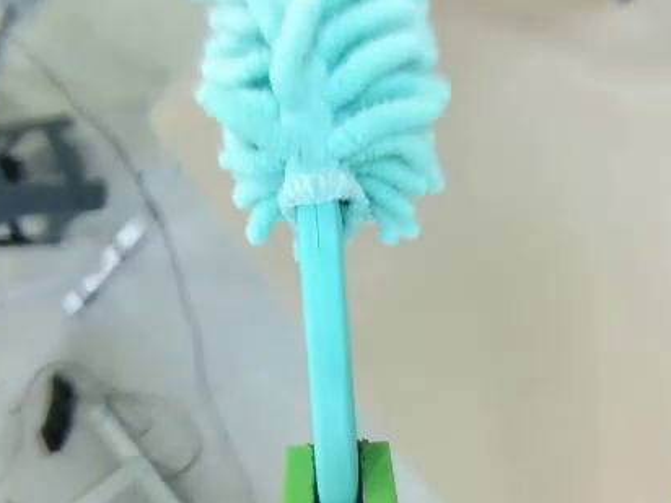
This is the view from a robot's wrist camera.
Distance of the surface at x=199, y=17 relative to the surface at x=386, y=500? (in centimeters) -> 162.0 cm
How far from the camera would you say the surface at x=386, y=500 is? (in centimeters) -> 11.6 cm
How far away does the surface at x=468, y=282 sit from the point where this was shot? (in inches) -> 18.9 in
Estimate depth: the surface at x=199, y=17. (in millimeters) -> 1524 mm
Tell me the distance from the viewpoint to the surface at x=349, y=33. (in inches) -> 4.8 in
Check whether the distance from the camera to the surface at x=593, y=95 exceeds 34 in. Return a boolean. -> false
